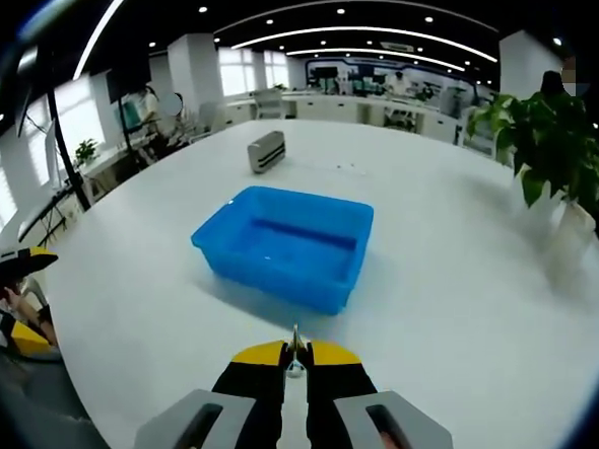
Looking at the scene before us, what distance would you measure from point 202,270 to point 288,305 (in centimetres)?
11.7

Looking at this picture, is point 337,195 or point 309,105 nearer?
point 337,195

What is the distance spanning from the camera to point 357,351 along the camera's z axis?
155 millimetres

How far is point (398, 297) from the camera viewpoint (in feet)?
0.639

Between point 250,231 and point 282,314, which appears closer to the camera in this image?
point 282,314

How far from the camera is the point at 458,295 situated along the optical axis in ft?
0.604

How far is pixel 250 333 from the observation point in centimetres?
17.3

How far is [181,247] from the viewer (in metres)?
0.271

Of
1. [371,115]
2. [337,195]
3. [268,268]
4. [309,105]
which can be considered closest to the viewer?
[268,268]

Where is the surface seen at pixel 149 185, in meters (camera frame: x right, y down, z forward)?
(-0.409, -0.113, 0.480)

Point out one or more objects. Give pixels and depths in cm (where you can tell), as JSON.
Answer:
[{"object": "white table", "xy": [455, 284], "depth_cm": 19.7}, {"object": "tweezers", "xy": [295, 341]}, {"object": "blue container", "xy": [272, 267], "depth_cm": 17.2}]

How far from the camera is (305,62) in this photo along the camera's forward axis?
15.717ft

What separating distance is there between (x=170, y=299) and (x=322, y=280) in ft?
0.574

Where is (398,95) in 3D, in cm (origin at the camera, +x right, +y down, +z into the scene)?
(224.5, -296.7, 387.2)

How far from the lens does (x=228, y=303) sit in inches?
7.86

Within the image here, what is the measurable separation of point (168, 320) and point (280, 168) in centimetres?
37.3

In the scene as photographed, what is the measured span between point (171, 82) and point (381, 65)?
4.728 meters

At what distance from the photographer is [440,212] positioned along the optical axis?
31.0cm
